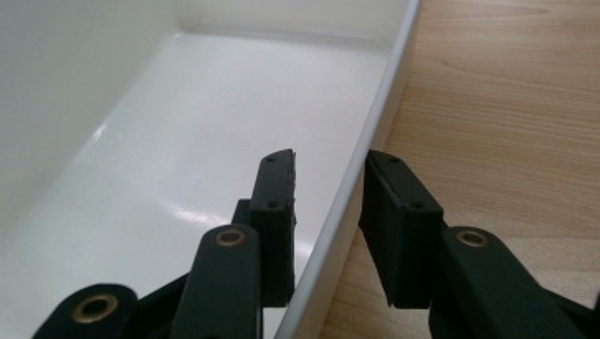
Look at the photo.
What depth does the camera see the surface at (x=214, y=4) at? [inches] 10.1 inches
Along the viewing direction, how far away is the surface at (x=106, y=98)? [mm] 234 millimetres
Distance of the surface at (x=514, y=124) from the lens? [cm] 18.2 centimetres
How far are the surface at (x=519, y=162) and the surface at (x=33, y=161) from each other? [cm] 25.8 centimetres
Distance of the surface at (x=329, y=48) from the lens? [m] 0.238 metres
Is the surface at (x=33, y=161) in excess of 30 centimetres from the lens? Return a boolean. False
